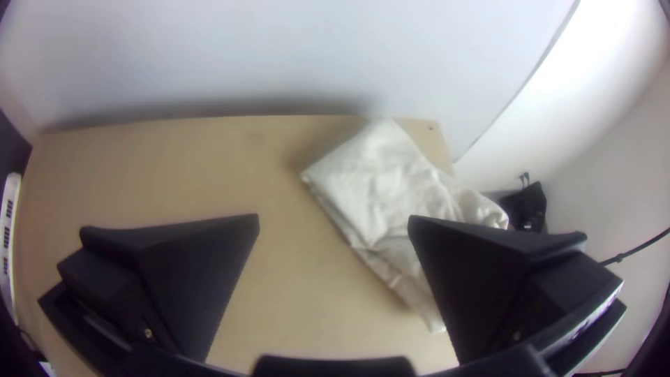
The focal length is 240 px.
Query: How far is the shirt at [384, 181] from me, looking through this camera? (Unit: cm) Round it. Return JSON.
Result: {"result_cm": 29}
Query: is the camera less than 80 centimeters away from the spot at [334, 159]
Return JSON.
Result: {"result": true}
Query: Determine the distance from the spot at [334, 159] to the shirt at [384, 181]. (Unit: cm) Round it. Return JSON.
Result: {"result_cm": 7}
